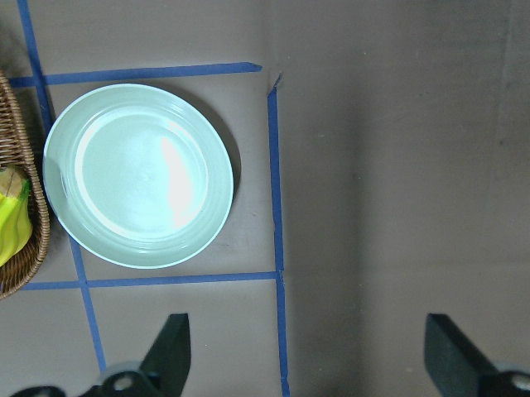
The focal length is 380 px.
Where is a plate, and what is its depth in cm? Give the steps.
Location: (138, 179)
Endpoints: (43, 175), (232, 175)
Apparent size = 232 - 43 = 189 px
True size ~ 19.7 cm
Distance from the camera = focal length * true size / apparent size = 380 * 19.7 / 189 = 39.6 cm
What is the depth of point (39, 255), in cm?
40.2
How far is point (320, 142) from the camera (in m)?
0.41
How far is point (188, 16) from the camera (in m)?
0.37
